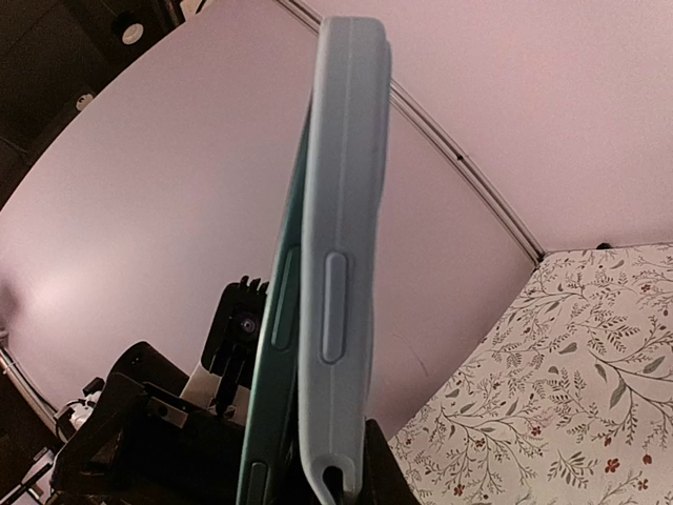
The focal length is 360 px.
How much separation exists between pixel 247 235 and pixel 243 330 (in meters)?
0.503

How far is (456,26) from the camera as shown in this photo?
17.98 inches

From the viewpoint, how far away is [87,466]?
0.104 metres

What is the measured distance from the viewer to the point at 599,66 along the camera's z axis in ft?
1.050

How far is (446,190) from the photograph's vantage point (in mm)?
722

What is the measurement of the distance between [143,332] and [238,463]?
0.566 meters

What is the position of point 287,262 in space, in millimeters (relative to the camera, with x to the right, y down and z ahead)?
(-9, 2, 60)

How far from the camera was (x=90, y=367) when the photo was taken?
23.26 inches

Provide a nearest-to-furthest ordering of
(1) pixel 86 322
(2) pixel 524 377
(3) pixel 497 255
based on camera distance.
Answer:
(2) pixel 524 377 → (1) pixel 86 322 → (3) pixel 497 255

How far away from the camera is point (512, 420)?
414 millimetres

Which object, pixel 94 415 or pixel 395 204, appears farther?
pixel 395 204

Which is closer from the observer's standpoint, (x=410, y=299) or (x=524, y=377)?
(x=524, y=377)

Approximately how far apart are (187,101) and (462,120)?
1.797 ft

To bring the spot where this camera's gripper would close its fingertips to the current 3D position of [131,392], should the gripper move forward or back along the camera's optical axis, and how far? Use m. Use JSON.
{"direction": "forward", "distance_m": 0.048}

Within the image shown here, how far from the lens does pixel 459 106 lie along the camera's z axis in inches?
23.83

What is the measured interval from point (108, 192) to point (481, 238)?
2.562 ft

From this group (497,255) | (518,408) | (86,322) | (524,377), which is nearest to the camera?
(518,408)

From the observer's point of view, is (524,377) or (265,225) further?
(265,225)

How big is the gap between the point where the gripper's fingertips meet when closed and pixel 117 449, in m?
0.125

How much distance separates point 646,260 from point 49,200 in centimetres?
109.5

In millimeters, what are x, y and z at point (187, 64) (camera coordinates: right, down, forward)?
(-319, -395, 645)

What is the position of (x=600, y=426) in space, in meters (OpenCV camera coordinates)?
(0.290, 0.194, 0.289)

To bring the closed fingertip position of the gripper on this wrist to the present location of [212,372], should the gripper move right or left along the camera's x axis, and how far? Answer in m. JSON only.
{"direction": "left", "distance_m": 0.070}

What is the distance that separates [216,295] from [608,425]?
644 millimetres

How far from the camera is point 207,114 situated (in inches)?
25.66

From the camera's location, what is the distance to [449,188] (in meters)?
0.724

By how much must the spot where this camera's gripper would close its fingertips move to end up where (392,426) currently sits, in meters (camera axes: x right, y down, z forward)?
(0.112, 0.312, 0.588)
